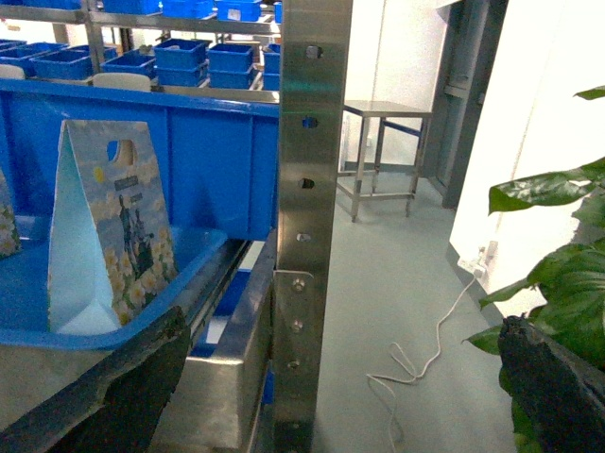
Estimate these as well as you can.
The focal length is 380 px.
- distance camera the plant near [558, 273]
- Roughly 80.5 cm.
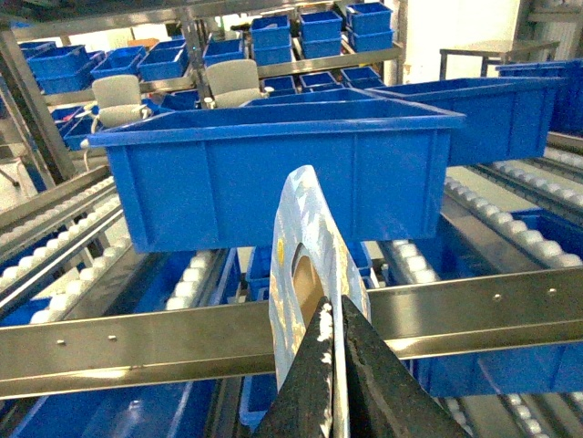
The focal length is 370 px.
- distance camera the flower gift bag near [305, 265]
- Roughly 13.8 cm.
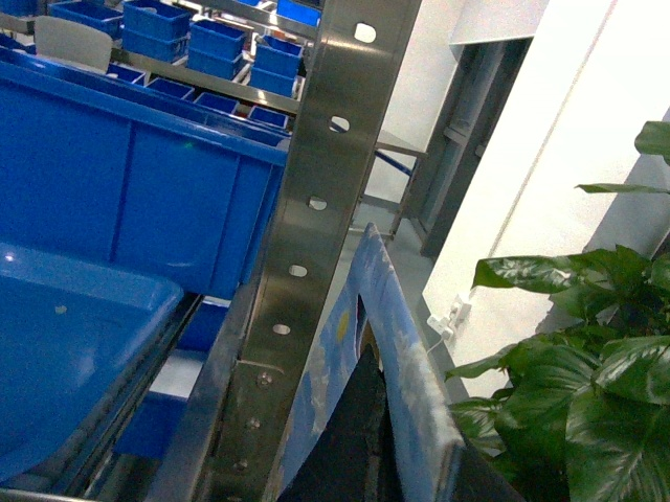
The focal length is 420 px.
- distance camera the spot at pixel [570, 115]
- Roughly 131.3 cm.
